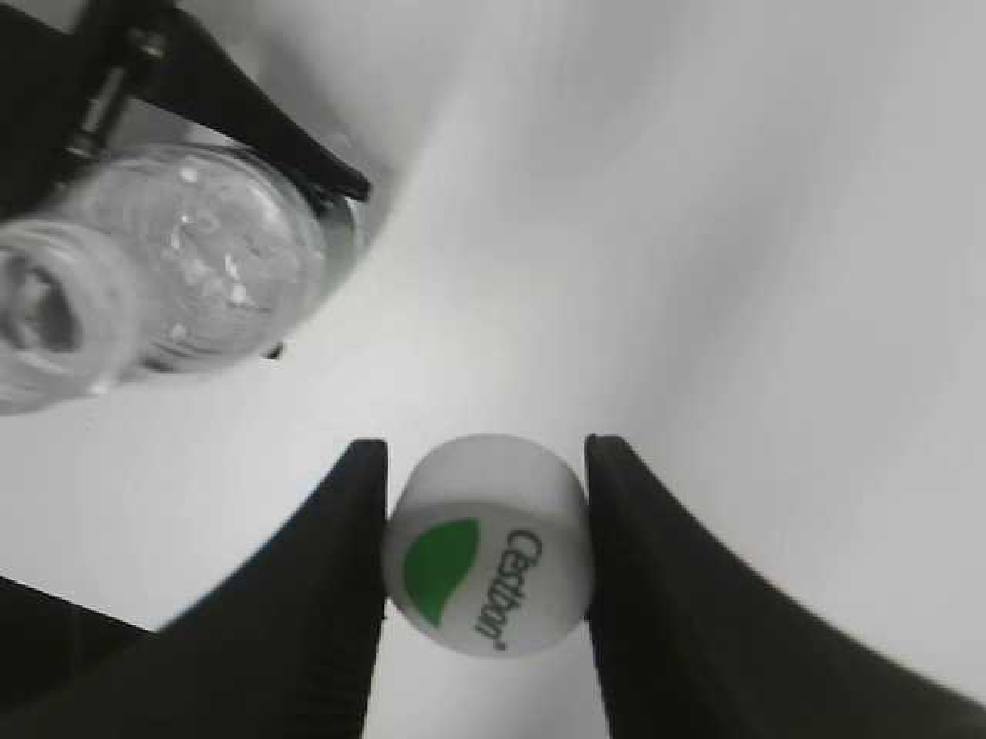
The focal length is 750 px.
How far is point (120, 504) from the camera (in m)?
0.308
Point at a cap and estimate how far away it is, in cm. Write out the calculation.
Position in the image: (489, 565)
Opposite edges: (487, 434), (487, 658)
Apparent size = 658 − 434 = 224 px
Actual size ≈ 3.2 cm
Depth = focal length × actual size ÷ apparent size = 750 × 3.2 ÷ 224 = 10.7 cm
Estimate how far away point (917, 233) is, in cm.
28.0
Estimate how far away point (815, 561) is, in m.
0.316
